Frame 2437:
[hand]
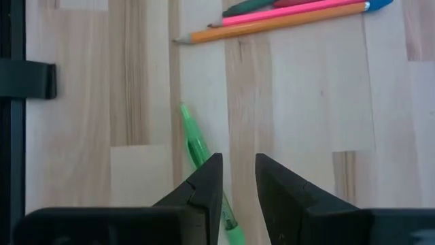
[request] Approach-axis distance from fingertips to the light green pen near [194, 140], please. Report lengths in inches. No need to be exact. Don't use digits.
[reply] Two inches.
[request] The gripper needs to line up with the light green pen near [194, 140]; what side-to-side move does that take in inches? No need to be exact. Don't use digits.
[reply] One inch to the left.
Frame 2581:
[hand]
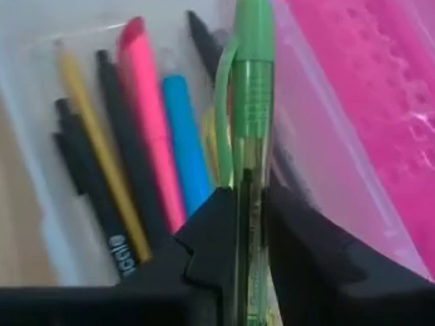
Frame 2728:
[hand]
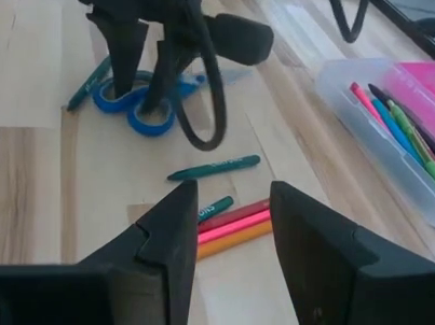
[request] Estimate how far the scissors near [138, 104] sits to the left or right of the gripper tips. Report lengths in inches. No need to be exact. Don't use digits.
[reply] Three inches to the left.
